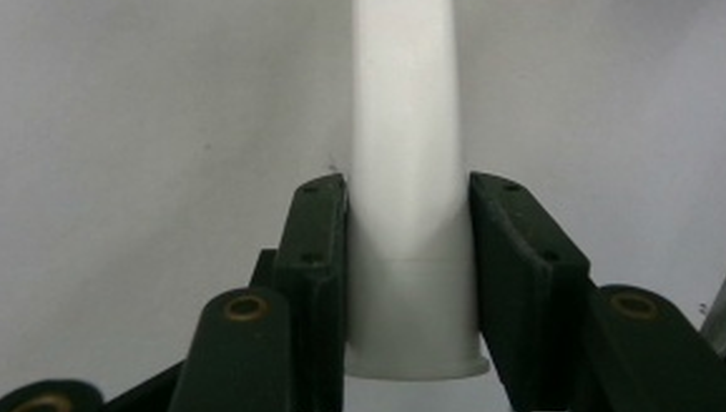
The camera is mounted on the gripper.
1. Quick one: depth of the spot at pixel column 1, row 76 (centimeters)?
14.6
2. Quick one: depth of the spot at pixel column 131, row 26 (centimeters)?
15.4
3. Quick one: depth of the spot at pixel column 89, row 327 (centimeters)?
13.7
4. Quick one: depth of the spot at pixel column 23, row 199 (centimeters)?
14.1
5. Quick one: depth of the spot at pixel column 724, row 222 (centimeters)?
16.7
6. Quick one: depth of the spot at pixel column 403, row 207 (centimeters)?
7.9
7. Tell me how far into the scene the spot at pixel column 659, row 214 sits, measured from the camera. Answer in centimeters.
16.5
